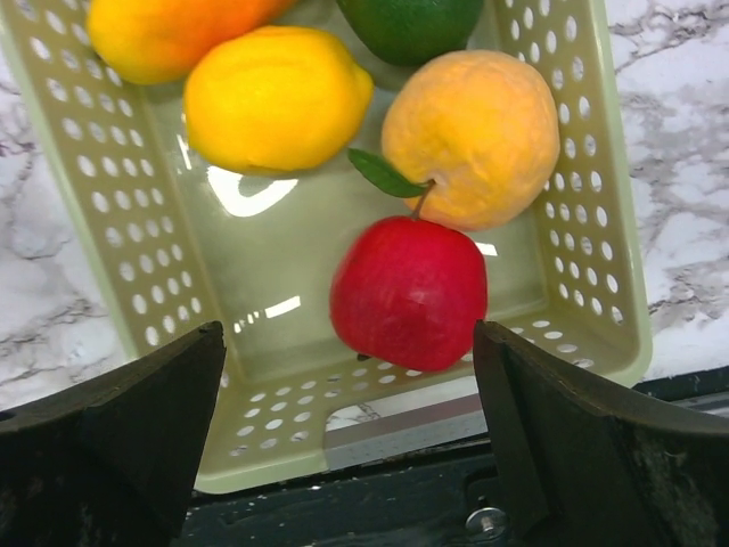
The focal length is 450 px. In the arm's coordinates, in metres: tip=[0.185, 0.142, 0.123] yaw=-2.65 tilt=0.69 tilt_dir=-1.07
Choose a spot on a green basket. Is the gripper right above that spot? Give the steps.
Green basket: at (148, 262)
Going straight down, the gripper lands at: (355, 305)
Error right in the image ≈ -0.095 m
Error up in the image ≈ 0.017 m
Image right, in the arm's axes = (cos(yaw), sin(yaw)) = (cos(-2.65), sin(-2.65)) = (-0.882, -0.472)
Image up, in the arm's axes = (-sin(yaw), cos(yaw)) = (0.472, -0.882)
Move = error right * image right + error up * image up = -0.095 * (-0.882, -0.472) + 0.017 * (0.472, -0.882) = (0.092, 0.030) m
New position = tip + move = (0.185, 0.142) + (0.092, 0.030) = (0.277, 0.172) m
Distance to move = sqrt(0.092^2 + 0.030^2) = 0.097 m
Lined up (within 0.02 m)? 0.097 >= 0.02, so no
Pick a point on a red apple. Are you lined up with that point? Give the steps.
Red apple: at (408, 291)
Going straight down, the gripper lands at: (355, 305)
Error right in the image ≈ 0.023 m
Error up in the image ≈ 0.006 m
Image right, in the arm's axes = (cos(yaw), sin(yaw)) = (cos(-2.65), sin(-2.65)) = (-0.882, -0.472)
Image up, in the arm's axes = (-sin(yaw), cos(yaw)) = (0.472, -0.882)
Move = error right * image right + error up * image up = 0.023 * (-0.882, -0.472) + 0.006 * (0.472, -0.882) = (-0.017, -0.016) m
New position = tip + move = (0.185, 0.142) + (-0.017, -0.016) = (0.168, 0.126) m
Distance to move = sqrt((-0.017)^2 + (-0.016)^2) = 0.023 m
Lined up (within 0.02 m)? 0.023 >= 0.02, so no
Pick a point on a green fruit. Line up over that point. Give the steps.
Green fruit: at (410, 23)
Going straight down, the gripper lands at: (355, 305)
Error right in the image ≈ 0.024 m
Error up in the image ≈ 0.114 m
Image right, in the arm's axes = (cos(yaw), sin(yaw)) = (cos(-2.65), sin(-2.65)) = (-0.882, -0.472)
Image up, in the arm's axes = (-sin(yaw), cos(yaw)) = (0.472, -0.882)
Move = error right * image right + error up * image up = 0.024 * (-0.882, -0.472) + 0.114 * (0.472, -0.882) = (0.033, -0.112) m
New position = tip + move = (0.185, 0.142) + (0.033, -0.112) = (0.218, 0.030) m
Distance to move = sqrt(0.033^2 + (-0.112)^2) = 0.117 m
Lined up before moving (within 0.02 m)? 0.117 >= 0.02, so no
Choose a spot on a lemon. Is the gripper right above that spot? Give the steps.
Lemon: at (273, 97)
Going straight down, the gripper lands at: (355, 305)
Error right in the image ≈ -0.032 m
Error up in the image ≈ 0.085 m
Image right, in the arm's axes = (cos(yaw), sin(yaw)) = (cos(-2.65), sin(-2.65)) = (-0.882, -0.472)
Image up, in the arm's axes = (-sin(yaw), cos(yaw)) = (0.472, -0.882)
Move = error right * image right + error up * image up = -0.032 * (-0.882, -0.472) + 0.085 * (0.472, -0.882) = (0.068, -0.060) m
New position = tip + move = (0.185, 0.142) + (0.068, -0.060) = (0.253, 0.082) m
Distance to move = sqrt(0.068^2 + (-0.060)^2) = 0.091 m
Lined up (within 0.02 m)? 0.091 >= 0.02, so no
